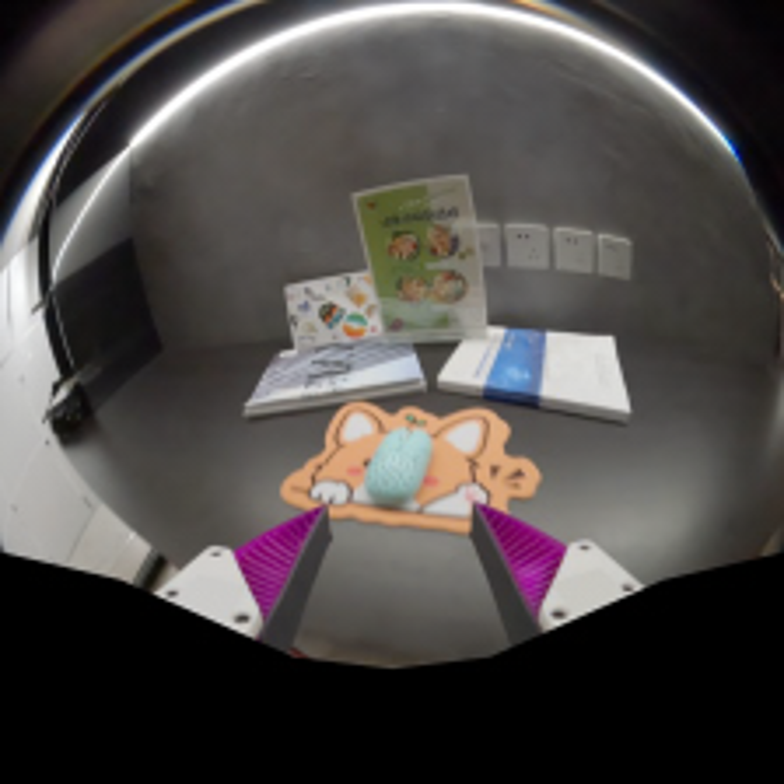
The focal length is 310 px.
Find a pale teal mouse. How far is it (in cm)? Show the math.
Location: (397, 467)
Endpoints: (375, 453), (422, 477)
Size in pixels = √((422 − 375)² + (477 − 453)²) = 53 px
Actual size ≈ 5.4 cm
Distance = focal length × actual size ÷ size in pixels = 310 × 5.4 ÷ 53 = 31.6 cm
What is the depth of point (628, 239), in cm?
42.9
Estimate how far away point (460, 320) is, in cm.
55.9
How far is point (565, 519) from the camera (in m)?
0.25
